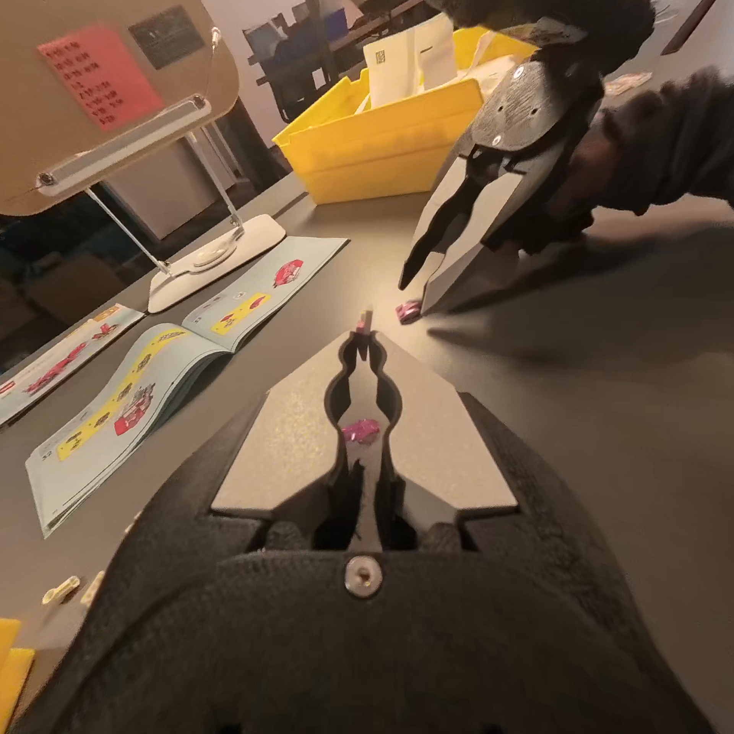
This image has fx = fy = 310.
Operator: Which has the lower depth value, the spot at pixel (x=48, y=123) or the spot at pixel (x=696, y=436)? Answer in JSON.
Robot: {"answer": "spot at pixel (x=696, y=436)"}
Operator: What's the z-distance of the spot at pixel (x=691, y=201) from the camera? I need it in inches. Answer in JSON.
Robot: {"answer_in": 9.1}
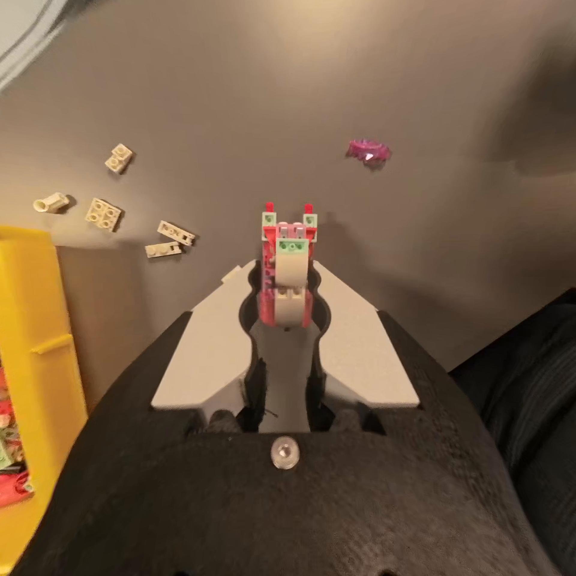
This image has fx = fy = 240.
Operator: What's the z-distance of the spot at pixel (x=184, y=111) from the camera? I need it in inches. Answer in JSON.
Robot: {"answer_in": 6.1}
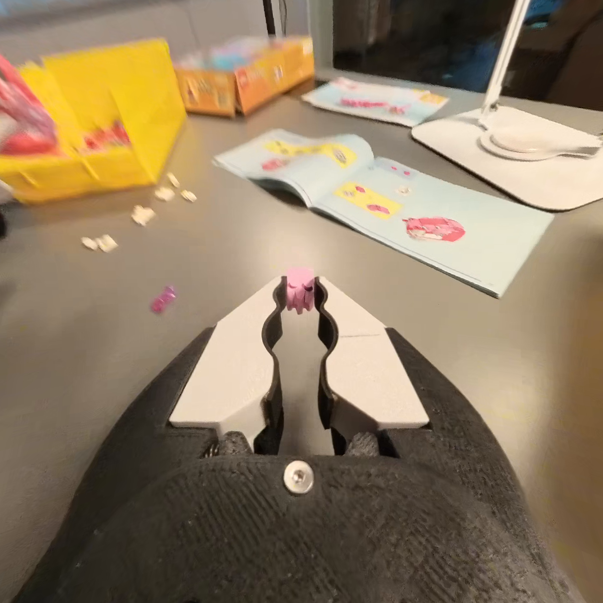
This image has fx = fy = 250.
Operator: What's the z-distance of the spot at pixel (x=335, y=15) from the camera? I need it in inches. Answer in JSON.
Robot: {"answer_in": 109.9}
